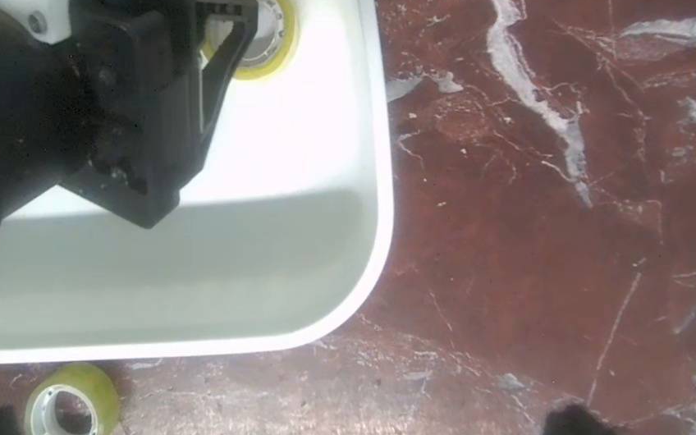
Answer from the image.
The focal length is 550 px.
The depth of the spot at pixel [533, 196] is 272 millimeters.
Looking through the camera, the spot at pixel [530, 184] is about 271 millimeters away.
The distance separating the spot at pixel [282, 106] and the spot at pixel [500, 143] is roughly 103 millimeters.
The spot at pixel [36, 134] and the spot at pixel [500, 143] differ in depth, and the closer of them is the spot at pixel [36, 134].
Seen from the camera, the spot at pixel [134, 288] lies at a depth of 271 millimeters.
